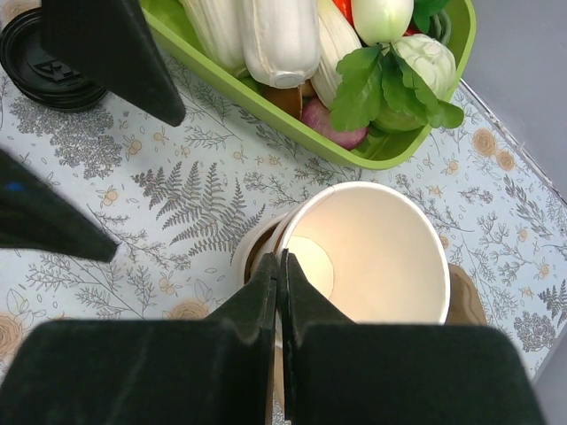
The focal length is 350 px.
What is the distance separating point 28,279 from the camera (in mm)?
332

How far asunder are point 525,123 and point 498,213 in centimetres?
14.2

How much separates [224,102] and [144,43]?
0.246 meters

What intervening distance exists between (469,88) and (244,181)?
0.360m

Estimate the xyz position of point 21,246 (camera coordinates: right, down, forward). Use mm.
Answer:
(-99, 11, 130)

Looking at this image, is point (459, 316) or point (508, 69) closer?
point (459, 316)

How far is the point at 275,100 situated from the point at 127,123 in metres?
0.163

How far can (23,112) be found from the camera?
13.84 inches

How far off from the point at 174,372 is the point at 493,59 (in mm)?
564

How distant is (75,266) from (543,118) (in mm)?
603

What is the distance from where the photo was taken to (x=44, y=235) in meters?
0.125

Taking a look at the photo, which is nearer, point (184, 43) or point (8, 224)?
point (8, 224)

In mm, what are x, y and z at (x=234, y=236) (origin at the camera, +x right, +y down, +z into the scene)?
(-55, 23, 384)

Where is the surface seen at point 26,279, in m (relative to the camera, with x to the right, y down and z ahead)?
(-0.248, 0.061, 0.331)

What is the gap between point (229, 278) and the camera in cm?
37.6

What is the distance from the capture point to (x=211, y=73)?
0.331m

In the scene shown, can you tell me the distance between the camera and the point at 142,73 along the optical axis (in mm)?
175

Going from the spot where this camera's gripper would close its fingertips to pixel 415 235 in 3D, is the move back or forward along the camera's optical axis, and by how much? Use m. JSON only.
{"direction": "forward", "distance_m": 0.024}

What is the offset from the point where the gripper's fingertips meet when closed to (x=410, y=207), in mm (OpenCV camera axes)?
(61, -23, 16)

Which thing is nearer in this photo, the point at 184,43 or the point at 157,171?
the point at 184,43

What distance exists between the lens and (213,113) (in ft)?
1.309

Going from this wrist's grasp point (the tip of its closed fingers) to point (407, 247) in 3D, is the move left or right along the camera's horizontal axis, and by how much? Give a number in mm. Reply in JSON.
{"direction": "right", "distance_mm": 65}

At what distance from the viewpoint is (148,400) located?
3.0cm

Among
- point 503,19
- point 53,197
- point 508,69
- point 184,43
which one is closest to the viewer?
point 53,197

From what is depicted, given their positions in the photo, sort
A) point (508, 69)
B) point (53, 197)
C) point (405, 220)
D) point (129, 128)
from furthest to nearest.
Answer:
point (508, 69) → point (129, 128) → point (405, 220) → point (53, 197)

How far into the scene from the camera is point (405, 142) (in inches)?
14.88

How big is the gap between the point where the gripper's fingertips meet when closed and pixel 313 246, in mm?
70
